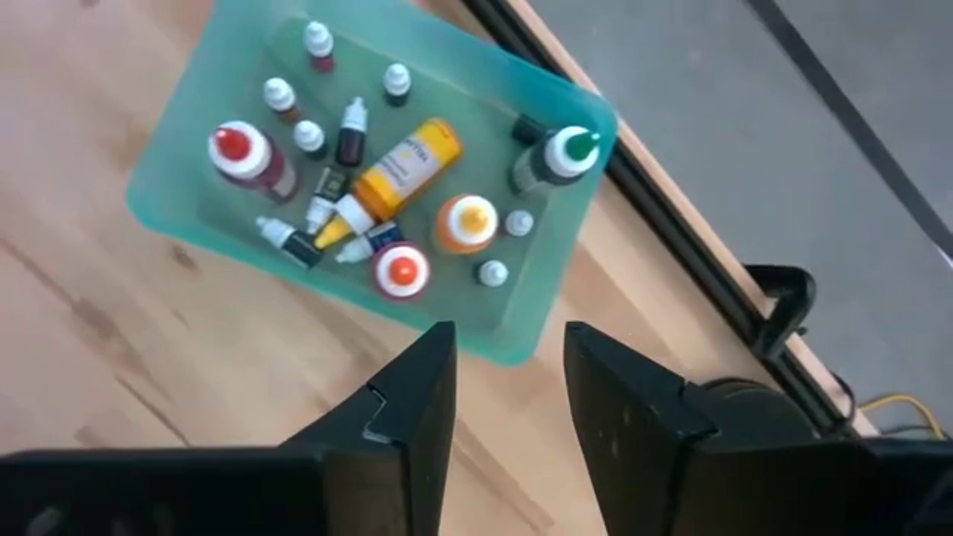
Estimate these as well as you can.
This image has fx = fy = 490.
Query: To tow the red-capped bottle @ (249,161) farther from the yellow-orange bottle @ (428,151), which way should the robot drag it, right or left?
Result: left
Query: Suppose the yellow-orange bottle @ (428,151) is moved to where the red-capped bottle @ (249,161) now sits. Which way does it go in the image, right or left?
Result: left
